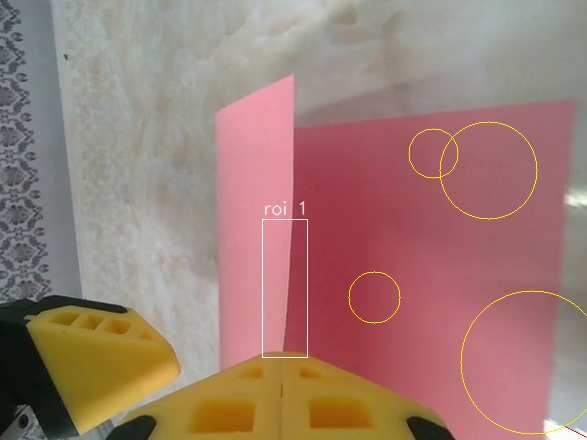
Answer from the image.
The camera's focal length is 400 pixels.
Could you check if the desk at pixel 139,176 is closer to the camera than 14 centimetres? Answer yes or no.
no
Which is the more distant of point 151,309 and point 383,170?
point 151,309
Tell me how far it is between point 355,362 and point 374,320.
2.1 centimetres
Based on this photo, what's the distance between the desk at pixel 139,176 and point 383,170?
24.4 centimetres
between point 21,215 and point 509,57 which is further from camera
point 21,215
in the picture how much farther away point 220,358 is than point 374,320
9.9 centimetres
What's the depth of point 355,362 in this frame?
14.8 centimetres
